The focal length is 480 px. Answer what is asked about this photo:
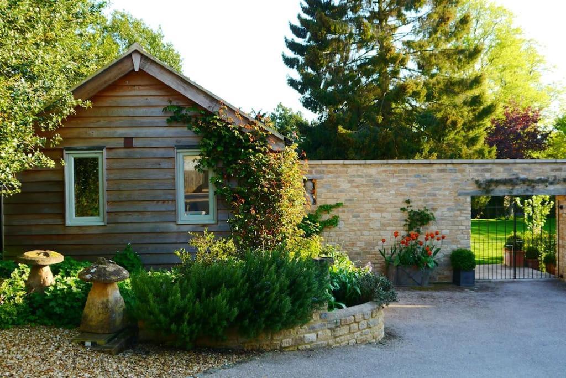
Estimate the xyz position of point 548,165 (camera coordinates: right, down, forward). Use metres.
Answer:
(6.38, -0.57, 11.59)

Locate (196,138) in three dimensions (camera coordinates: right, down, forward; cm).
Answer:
(-166, -96, 923)

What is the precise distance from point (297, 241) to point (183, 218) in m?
2.25

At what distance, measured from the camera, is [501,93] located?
2861cm

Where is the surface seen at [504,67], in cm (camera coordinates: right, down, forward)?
(1308, -713, 2836)

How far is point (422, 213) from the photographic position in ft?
37.2

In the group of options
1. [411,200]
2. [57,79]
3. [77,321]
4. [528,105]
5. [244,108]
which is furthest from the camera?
[528,105]

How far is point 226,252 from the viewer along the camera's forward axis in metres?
8.06

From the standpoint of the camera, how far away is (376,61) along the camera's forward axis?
19.6 m

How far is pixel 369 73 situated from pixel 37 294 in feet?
53.0

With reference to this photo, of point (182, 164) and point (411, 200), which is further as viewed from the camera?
point (411, 200)

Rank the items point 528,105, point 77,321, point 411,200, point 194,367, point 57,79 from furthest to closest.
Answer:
point 528,105 → point 411,200 → point 57,79 → point 77,321 → point 194,367

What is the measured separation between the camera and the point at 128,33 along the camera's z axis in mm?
29672

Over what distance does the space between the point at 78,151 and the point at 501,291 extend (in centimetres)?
939

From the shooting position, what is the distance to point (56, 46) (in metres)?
8.91

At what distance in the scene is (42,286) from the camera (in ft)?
22.5

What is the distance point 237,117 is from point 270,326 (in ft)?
14.0

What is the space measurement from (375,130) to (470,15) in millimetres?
7008

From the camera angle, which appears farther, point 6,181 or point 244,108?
point 244,108

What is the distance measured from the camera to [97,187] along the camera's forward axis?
9.27 meters

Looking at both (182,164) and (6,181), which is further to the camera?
(182,164)

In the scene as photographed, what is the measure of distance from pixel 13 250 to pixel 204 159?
4.02m

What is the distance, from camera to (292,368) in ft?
17.8
